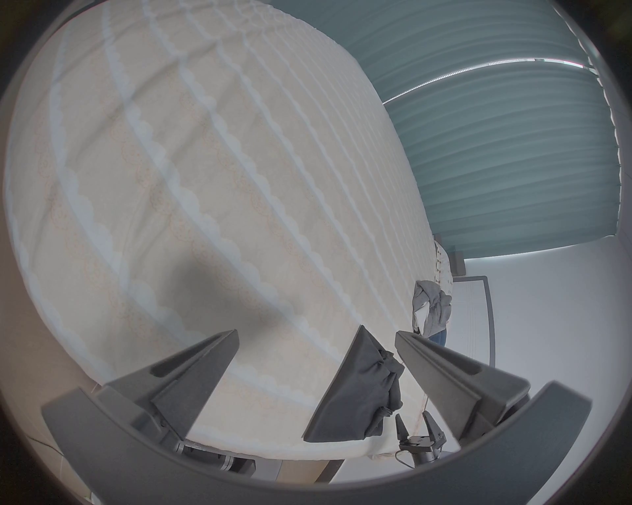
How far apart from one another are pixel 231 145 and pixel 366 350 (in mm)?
359

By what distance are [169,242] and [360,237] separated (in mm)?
288

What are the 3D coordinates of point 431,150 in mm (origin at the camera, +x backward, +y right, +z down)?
(-1090, 938, -832)

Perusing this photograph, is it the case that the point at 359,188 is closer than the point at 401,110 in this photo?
Yes

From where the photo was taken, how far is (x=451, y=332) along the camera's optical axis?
100.9cm

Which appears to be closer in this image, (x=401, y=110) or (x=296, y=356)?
(x=296, y=356)

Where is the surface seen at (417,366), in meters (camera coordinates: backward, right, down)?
(-0.067, 0.051, 0.057)

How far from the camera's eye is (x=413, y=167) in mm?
1259

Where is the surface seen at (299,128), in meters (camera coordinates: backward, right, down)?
(-0.228, -0.025, -0.193)

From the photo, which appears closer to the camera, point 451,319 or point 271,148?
point 271,148

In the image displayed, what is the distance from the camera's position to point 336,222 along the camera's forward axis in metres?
0.27

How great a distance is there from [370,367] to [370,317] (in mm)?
95

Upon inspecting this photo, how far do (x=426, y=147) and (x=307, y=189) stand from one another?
1.48 meters

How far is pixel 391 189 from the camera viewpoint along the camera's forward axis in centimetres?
51.6

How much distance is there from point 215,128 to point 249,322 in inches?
7.93

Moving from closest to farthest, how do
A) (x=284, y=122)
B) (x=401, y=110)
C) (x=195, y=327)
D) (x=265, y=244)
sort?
(x=195, y=327), (x=265, y=244), (x=284, y=122), (x=401, y=110)

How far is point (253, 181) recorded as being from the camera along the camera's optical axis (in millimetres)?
170

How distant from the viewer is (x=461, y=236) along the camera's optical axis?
1.40 meters

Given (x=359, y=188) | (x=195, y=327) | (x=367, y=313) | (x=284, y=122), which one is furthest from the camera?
(x=359, y=188)

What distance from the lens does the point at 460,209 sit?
124.8cm

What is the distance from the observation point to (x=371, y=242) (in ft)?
1.14

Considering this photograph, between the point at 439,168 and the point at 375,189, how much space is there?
1.28 meters

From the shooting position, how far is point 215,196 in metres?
0.14
